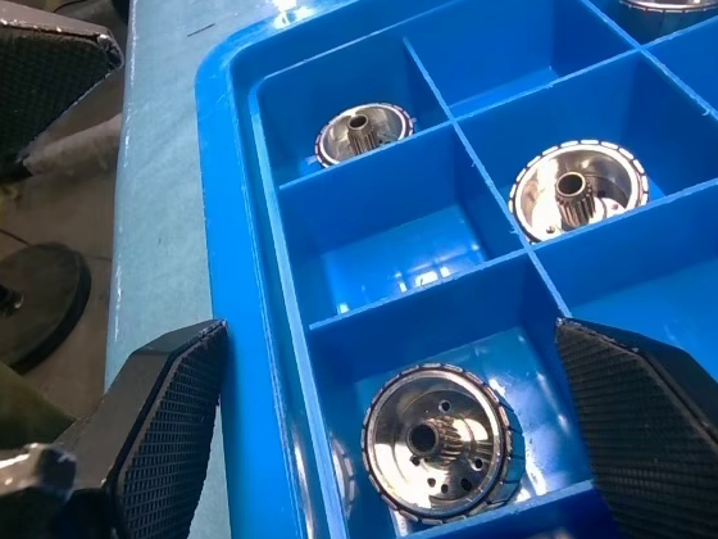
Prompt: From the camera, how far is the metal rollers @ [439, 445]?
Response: 115 mm

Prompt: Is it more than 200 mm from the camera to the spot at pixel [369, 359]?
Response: No

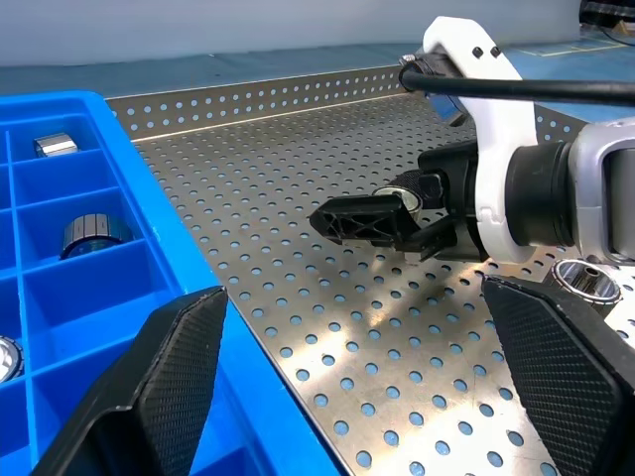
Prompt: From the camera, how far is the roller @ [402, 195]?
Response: 217 mm

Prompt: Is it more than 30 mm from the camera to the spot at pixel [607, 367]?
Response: Yes

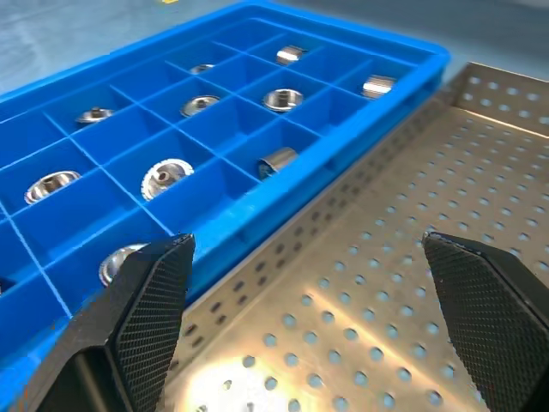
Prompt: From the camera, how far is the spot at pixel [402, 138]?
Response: 261 mm

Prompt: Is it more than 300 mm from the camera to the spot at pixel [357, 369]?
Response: No

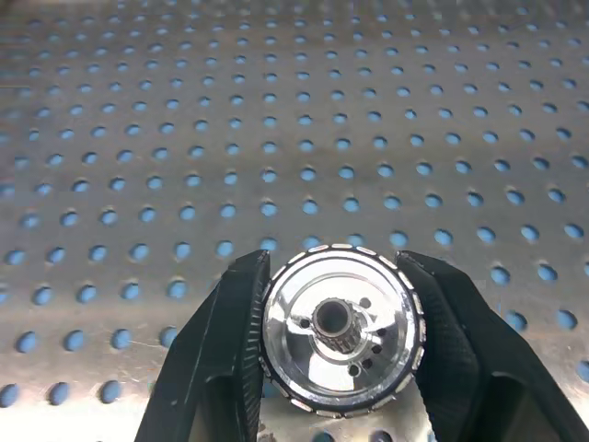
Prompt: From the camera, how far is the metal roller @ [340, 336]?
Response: 76 mm

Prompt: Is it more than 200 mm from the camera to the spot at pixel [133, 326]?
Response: No

